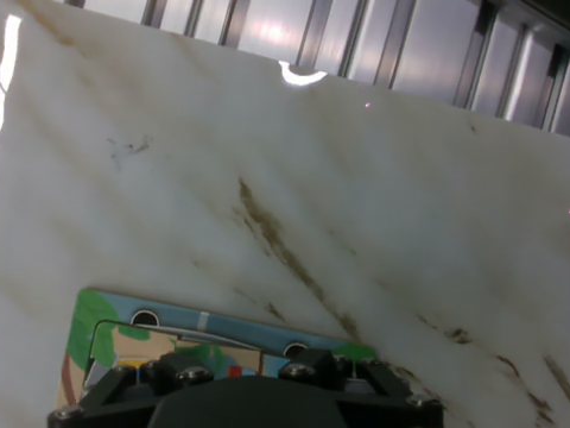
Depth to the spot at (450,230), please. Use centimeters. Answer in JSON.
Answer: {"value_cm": 27.0}
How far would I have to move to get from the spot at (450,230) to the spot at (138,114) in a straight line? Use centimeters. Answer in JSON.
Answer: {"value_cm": 16.5}
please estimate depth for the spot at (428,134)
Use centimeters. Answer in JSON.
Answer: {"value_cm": 27.0}
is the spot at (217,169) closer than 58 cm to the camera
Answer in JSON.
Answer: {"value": true}
